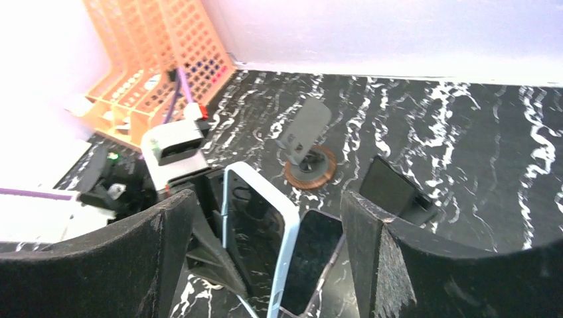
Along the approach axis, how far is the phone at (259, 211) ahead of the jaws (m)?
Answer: 0.023 m
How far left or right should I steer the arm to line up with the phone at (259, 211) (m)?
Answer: Left 0.008 m
